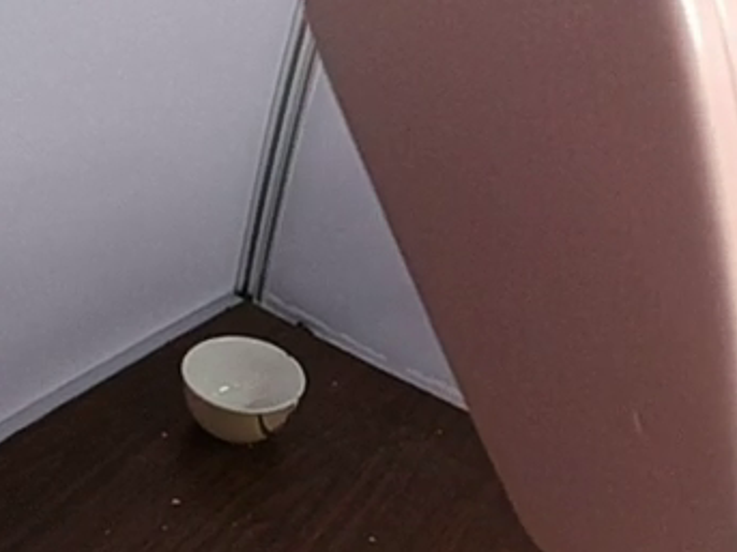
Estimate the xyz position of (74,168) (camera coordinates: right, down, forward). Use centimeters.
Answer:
(-26.3, -9.8, 60.9)

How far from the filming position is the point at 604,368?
0.125m

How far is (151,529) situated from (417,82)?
1.725 feet

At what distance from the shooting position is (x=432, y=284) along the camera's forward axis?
5.72 inches

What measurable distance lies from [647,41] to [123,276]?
705 millimetres

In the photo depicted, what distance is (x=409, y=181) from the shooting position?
13.1 cm

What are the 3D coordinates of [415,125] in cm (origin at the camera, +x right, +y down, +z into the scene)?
(0.8, -2.6, 12.2)

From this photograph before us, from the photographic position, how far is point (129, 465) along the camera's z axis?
608 mm

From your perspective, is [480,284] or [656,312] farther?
[480,284]

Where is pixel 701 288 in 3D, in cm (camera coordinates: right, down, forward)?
(5.0, 0.1, 10.2)

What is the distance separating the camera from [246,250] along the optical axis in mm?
934

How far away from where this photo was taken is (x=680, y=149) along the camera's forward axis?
0.092 m

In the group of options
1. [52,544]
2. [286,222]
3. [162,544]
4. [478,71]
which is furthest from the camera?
[286,222]

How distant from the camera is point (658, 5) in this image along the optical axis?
84 millimetres

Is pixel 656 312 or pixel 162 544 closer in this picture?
pixel 656 312

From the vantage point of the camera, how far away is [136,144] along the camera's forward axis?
2.206 feet

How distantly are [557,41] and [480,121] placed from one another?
2.1 centimetres

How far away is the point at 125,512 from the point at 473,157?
53.4 centimetres

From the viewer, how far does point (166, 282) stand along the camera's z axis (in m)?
0.803

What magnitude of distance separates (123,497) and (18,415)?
145mm

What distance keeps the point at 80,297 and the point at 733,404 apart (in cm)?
66.1

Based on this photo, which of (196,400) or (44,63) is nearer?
(44,63)

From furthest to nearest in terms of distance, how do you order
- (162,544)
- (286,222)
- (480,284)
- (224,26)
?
(286,222) → (224,26) → (162,544) → (480,284)
